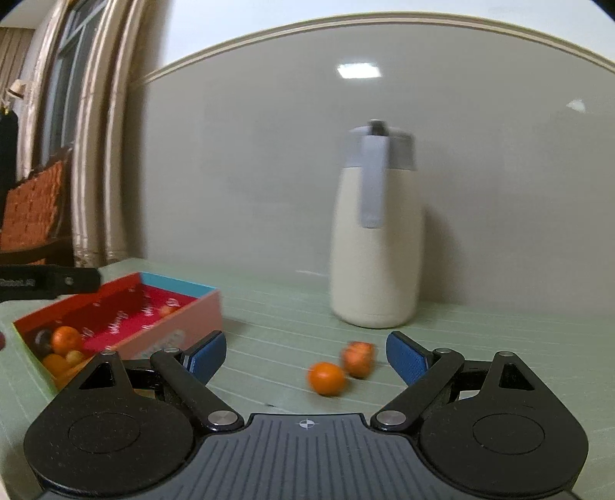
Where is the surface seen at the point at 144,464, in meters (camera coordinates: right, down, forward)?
(-0.030, 0.037, 0.038)

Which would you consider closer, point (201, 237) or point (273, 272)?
point (273, 272)

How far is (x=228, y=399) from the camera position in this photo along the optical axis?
238 mm

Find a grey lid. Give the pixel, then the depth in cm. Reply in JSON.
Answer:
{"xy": [399, 152], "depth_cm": 32.0}

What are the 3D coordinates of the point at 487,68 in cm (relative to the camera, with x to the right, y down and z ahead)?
(32.7, -35.2, 34.2)

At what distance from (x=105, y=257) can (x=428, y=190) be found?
83.0 cm

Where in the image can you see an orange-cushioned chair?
(33, 208)

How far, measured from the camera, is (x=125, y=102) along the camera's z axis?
682mm

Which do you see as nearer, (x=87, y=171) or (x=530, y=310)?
(x=530, y=310)

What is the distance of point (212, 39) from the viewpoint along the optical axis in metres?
0.550

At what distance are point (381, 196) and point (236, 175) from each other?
1.277 ft

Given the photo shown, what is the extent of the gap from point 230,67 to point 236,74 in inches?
1.27

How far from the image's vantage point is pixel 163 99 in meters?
0.621

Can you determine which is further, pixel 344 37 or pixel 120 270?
pixel 120 270

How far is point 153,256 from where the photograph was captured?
0.744m

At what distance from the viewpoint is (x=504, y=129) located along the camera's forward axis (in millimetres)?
364

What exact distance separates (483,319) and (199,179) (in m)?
0.647

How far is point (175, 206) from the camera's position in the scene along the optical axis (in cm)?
66.8

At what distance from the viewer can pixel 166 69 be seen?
59.8cm
